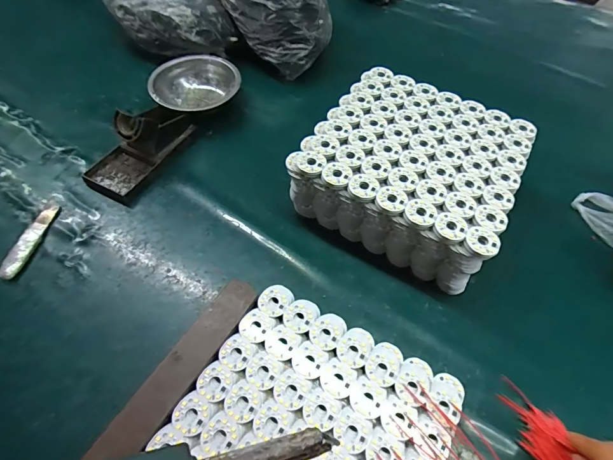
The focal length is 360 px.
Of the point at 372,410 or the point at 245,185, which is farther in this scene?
the point at 245,185

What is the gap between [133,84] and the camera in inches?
22.48

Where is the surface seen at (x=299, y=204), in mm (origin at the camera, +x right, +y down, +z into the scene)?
(-9, -30, 425)

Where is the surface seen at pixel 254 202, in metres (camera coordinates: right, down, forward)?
(-0.069, -0.036, 0.478)

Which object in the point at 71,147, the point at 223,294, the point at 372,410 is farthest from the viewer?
the point at 71,147

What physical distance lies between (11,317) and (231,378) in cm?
22.9

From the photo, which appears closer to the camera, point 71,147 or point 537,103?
point 71,147

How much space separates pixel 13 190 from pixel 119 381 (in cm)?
28.3

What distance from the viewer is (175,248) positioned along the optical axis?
1.359 feet

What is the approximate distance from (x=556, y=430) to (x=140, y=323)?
1.299 ft

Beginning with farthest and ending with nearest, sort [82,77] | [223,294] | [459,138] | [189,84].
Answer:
[82,77], [189,84], [459,138], [223,294]

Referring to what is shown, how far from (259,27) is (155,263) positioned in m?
0.39

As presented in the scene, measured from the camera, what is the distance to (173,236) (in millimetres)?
423

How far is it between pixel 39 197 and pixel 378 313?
0.42 meters

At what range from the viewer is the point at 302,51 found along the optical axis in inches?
22.30

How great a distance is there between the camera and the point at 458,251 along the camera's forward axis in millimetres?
345

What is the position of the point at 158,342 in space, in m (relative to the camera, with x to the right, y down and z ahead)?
(-0.144, 0.109, 0.351)

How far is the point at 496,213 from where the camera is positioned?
0.36 m

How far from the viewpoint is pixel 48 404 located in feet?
1.04

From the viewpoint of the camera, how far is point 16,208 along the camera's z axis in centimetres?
42.0

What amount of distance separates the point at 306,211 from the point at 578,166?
0.40 m

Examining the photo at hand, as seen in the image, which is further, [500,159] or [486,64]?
[486,64]

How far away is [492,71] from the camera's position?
0.59 metres
